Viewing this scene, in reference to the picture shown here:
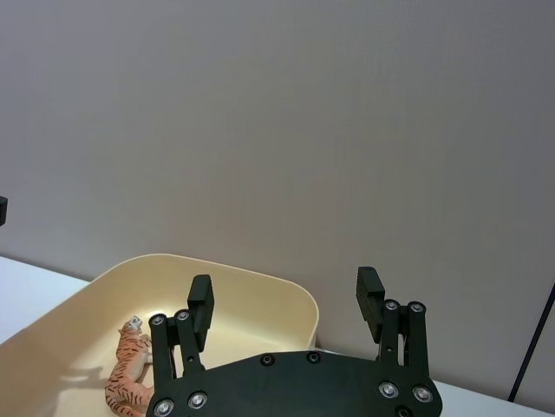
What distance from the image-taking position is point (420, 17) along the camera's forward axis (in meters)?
0.23

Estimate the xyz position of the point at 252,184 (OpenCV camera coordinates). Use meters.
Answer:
(-0.023, -0.023, 0.331)

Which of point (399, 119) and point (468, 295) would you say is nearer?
point (399, 119)

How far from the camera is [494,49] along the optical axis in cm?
21.8

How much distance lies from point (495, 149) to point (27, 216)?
1.929ft

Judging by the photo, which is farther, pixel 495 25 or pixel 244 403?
pixel 495 25

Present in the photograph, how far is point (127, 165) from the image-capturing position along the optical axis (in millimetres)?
382

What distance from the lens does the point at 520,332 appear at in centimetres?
29.4

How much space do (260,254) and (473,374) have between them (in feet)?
0.79

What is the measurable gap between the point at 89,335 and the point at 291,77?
1.111 feet

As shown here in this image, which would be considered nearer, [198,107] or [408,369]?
[408,369]

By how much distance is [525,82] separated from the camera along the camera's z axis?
0.22 m

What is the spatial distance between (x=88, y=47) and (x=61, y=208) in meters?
0.23

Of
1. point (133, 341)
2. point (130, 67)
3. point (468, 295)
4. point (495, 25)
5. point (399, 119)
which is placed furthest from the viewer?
point (133, 341)

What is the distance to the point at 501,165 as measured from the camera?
0.24 m

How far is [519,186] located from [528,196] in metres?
0.01

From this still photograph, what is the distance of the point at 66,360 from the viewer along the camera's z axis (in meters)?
0.35

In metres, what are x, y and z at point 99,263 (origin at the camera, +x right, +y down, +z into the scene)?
(-0.254, 0.078, 0.486)

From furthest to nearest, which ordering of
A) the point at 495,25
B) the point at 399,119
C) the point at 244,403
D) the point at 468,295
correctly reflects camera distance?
1. the point at 468,295
2. the point at 399,119
3. the point at 495,25
4. the point at 244,403

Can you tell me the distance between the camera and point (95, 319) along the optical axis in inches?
14.70

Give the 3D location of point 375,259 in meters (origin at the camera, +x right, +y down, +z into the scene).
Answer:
(0.092, 0.047, 0.317)

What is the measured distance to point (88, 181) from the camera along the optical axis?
1.370 feet

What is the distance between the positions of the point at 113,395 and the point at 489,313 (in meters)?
0.35
